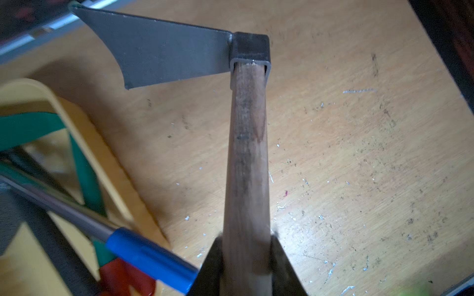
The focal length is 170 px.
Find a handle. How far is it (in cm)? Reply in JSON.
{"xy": [246, 234], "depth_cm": 7.7}
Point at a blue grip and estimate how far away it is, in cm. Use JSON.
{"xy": [137, 250], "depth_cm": 18.5}
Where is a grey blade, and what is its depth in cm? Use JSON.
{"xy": [160, 50], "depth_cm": 11.8}
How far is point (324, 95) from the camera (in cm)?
30.1
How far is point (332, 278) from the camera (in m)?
0.284
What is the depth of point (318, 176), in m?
0.293
